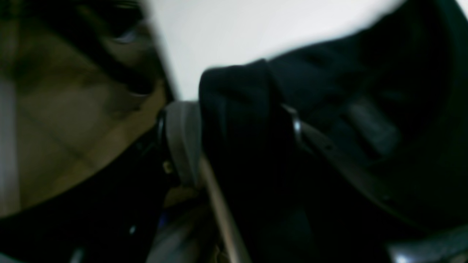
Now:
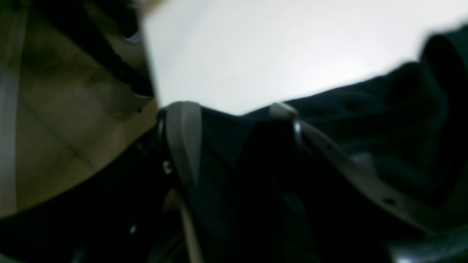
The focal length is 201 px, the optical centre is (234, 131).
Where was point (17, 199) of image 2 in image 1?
[21, 204]
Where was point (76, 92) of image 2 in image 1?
[73, 95]
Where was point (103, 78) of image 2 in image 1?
[99, 79]
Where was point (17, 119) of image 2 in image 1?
[15, 126]
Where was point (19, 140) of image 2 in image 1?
[19, 146]
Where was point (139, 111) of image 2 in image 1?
[138, 109]
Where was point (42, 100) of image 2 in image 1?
[40, 106]
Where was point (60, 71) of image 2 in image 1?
[55, 76]
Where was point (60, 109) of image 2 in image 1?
[58, 113]
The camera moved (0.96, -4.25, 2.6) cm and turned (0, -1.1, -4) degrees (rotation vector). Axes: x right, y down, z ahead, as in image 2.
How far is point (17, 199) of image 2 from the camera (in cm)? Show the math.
In image 1: (21, 204)
Lens distortion: too large to triangulate
Depth ~ 94.2 cm
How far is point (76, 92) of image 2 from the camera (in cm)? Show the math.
In image 1: (73, 95)
Lens distortion: small
Without the rotation = (73, 95) rotated by (0, 1.1, 4) degrees = (82, 85)
Shift in y = 85 - 92 = -7 px, too small to triangulate
Depth ~ 102.5 cm
